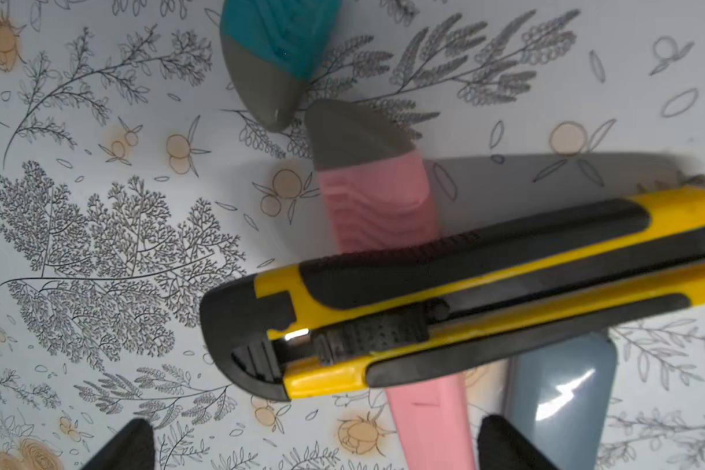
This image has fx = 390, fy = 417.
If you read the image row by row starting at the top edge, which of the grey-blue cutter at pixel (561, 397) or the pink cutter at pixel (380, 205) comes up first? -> the pink cutter
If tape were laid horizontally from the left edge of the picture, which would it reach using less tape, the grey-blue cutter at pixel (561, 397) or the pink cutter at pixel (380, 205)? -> the pink cutter
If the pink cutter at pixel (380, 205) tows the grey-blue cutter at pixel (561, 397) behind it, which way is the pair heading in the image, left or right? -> left
